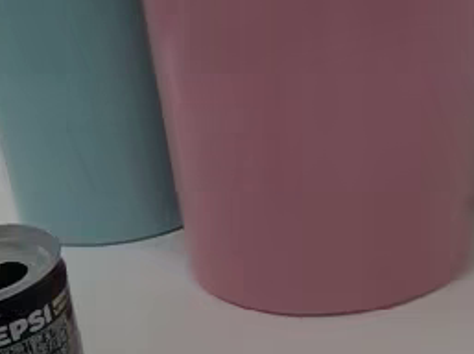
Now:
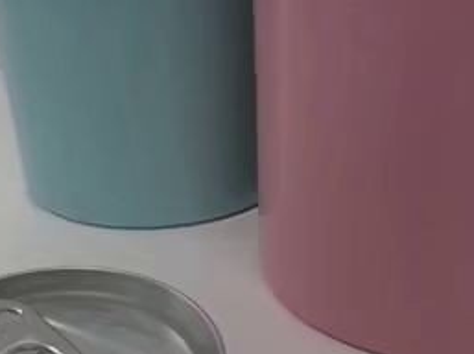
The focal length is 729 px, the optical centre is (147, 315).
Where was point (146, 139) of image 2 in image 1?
[101, 177]
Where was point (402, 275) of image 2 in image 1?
[264, 250]
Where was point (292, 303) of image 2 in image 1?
[204, 283]
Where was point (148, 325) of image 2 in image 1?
[29, 246]
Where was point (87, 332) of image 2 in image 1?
out of view
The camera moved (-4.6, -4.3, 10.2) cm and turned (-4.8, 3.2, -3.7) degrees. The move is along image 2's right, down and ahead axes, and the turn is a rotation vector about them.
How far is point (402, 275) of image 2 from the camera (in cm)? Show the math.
Same point in image 1: (264, 250)
Lens distortion: small
Without the rotation = (264, 250) rotated by (4.8, -3.2, 3.7) degrees = (230, 195)
Disparity in x = 230 - 402 = -172 px
Pixels from centre = 230 - 147 = 83 px
Depth = (focal length × move right - pixels from centre × move ahead) / disparity = (729 × (-4.6) - 83 × 10.2) / (-172) = (-3353.4 - 846.6) / (-172) = -4200 / (-172) = 24.4 cm
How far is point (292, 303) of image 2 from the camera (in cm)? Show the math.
Same point in image 1: (204, 283)
Lens distortion: small
Without the rotation = (204, 283) rotated by (4.8, -3.2, 3.7) degrees = (167, 224)
Disparity in x = 167 - 292 = -125 px
Pixels from centre = 167 - 147 = 20 px
Depth = (focal length × move right - pixels from centre × move ahead) / disparity = (729 × (-4.6) - 20 × 10.2) / (-125) = (-3353.4 - 204) / (-125) = -3557.4 / (-125) = 28.5 cm
